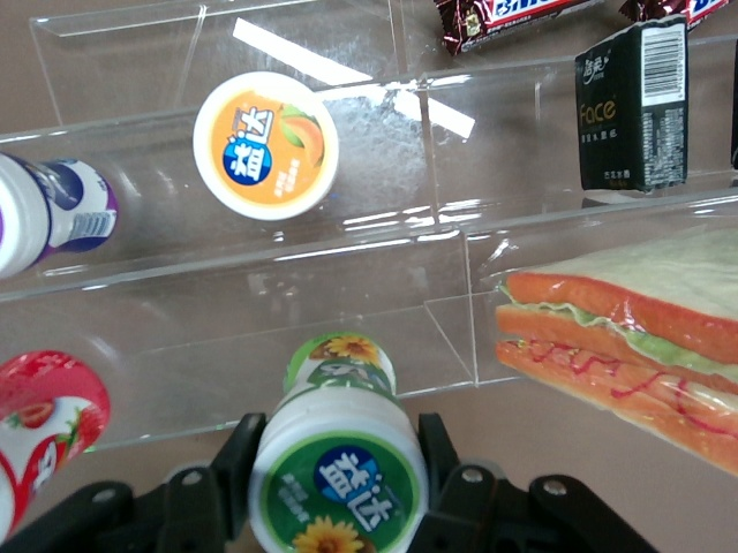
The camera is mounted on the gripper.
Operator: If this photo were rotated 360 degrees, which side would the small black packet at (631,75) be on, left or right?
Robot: right
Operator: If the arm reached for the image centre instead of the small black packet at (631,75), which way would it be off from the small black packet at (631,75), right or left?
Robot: left
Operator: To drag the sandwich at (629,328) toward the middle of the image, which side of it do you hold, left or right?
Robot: left
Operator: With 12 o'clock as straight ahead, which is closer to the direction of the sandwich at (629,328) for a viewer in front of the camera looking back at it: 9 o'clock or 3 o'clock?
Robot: 9 o'clock
